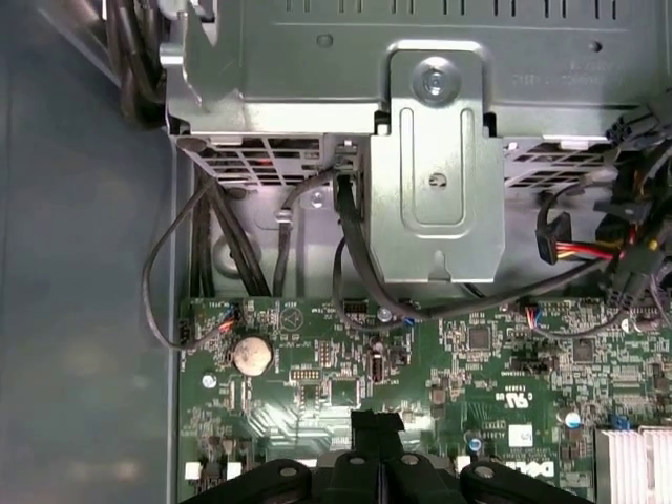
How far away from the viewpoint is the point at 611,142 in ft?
0.495

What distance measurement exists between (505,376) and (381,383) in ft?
0.224

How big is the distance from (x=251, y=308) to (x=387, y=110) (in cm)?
12.7

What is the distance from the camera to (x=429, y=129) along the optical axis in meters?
0.147

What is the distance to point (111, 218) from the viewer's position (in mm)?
159

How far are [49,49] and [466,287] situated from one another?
210 millimetres

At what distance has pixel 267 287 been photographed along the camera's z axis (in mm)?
238

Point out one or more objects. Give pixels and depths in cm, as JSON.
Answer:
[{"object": "metal bracket", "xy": [436, 179], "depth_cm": 14.7}]

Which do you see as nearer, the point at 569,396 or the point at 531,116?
the point at 531,116

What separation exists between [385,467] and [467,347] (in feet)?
0.422

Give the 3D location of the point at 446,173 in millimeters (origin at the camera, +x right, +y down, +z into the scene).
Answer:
(39, -30, 147)

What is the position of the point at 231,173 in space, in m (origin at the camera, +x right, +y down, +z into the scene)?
(-0.052, -0.041, 0.206)

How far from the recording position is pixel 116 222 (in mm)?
162

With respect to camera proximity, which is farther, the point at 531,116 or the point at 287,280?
the point at 287,280

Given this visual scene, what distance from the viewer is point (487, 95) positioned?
150mm

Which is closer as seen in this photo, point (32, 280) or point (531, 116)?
point (32, 280)

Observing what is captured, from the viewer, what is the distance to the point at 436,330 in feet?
0.742

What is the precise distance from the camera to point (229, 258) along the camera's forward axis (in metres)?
0.240
